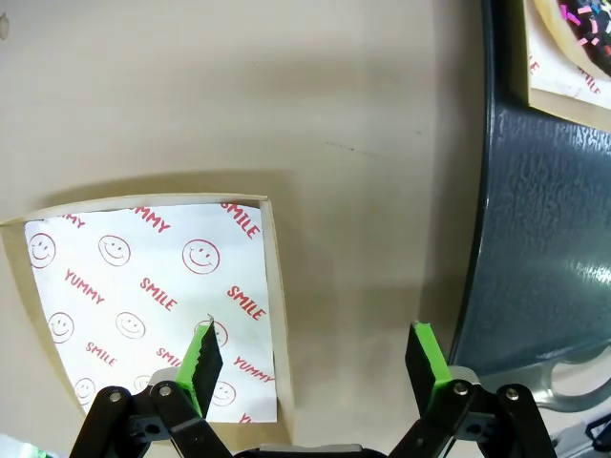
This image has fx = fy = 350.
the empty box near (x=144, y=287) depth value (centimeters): 15.6
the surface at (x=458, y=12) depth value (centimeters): 11.3
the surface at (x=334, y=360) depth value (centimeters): 17.8
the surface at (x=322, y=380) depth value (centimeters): 18.4
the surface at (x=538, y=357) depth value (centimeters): 18.8
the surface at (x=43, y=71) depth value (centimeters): 11.3
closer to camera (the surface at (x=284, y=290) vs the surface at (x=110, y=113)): surface at (x=110, y=113)
